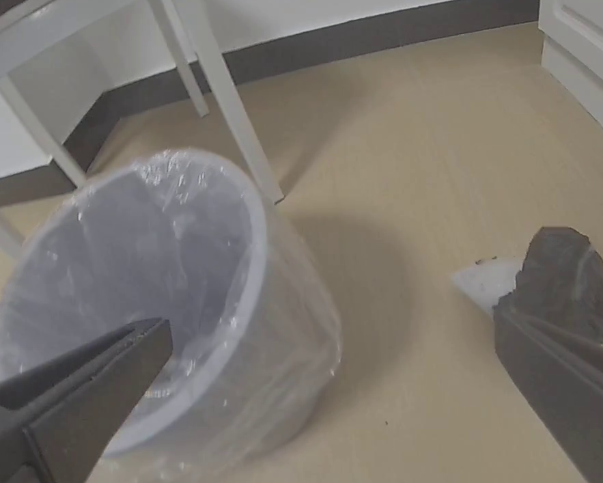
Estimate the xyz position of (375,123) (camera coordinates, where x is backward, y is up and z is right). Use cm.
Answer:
(-60.4, 20.9, 13.5)

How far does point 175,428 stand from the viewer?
0.529ft

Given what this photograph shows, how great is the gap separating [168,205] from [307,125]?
42.8 cm

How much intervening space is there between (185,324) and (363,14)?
72.6 cm

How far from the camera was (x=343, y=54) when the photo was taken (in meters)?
0.760

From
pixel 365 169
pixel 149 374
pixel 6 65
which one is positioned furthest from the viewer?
pixel 365 169

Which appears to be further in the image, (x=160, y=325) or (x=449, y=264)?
(x=449, y=264)

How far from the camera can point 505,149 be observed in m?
0.484

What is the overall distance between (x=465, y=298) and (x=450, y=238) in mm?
84

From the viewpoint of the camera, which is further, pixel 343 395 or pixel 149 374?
pixel 343 395

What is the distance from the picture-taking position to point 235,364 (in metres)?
0.179

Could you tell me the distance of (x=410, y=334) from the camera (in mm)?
390

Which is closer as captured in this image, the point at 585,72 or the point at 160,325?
the point at 160,325

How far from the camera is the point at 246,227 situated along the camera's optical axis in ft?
0.784

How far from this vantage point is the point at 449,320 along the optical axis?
1.258 feet

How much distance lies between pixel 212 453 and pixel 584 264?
266 millimetres

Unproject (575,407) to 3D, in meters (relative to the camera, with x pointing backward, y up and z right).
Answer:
(-0.062, -0.039, 0.056)

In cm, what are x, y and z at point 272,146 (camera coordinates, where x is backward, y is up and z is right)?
(-64.8, 17.5, -5.7)

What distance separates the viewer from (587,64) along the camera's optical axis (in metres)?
0.403

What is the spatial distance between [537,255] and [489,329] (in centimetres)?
15.6

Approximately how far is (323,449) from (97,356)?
1.113 feet

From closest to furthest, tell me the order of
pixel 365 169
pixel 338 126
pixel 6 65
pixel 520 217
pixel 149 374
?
1. pixel 149 374
2. pixel 6 65
3. pixel 520 217
4. pixel 365 169
5. pixel 338 126

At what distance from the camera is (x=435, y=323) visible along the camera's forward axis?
387 millimetres
